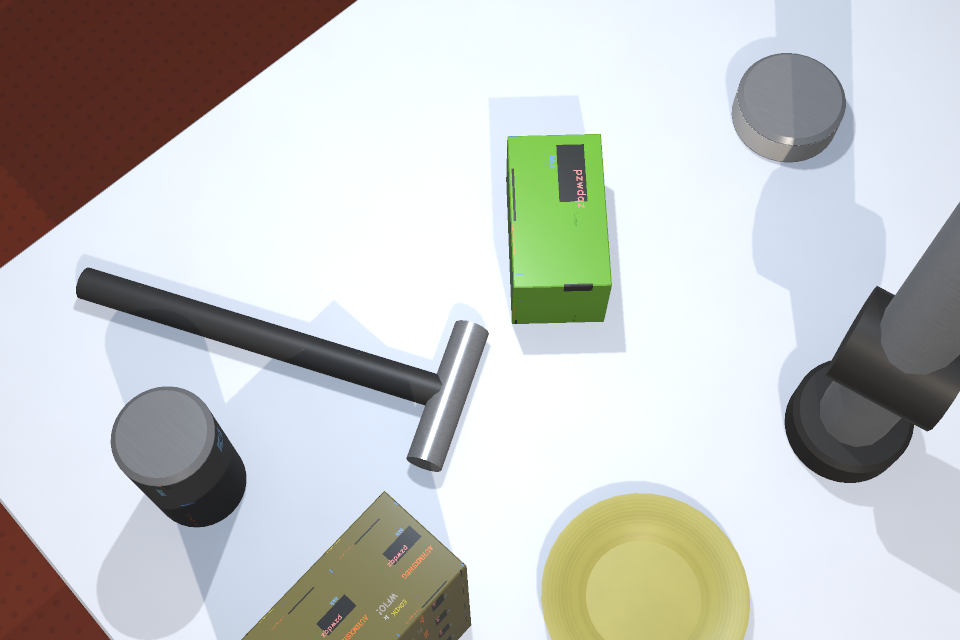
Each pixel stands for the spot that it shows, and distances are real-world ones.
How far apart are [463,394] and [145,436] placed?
9.13 inches

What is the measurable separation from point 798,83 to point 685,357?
241 millimetres

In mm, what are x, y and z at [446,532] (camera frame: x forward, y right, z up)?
(893, -24, -151)

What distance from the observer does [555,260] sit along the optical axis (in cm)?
89.7

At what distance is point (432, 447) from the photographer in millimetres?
890

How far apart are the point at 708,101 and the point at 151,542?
0.555 m

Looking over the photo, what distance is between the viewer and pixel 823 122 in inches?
38.52

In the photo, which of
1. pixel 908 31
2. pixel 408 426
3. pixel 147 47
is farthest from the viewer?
pixel 147 47

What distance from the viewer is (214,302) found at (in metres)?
0.962

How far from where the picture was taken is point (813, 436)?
34.71 inches

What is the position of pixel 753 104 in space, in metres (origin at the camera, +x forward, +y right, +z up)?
(0.985, 0.214, 0.169)

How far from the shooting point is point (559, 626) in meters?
0.854

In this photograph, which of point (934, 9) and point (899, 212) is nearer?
point (899, 212)

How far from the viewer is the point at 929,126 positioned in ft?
3.336

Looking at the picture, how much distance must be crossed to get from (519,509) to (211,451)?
229 mm

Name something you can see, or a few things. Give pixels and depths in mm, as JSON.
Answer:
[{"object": "can", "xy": [179, 456], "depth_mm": 789}, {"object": "hammer", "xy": [316, 354], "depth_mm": 918}]

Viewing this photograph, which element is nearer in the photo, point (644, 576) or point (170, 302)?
point (644, 576)

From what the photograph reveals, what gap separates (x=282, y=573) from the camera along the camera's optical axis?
882 mm
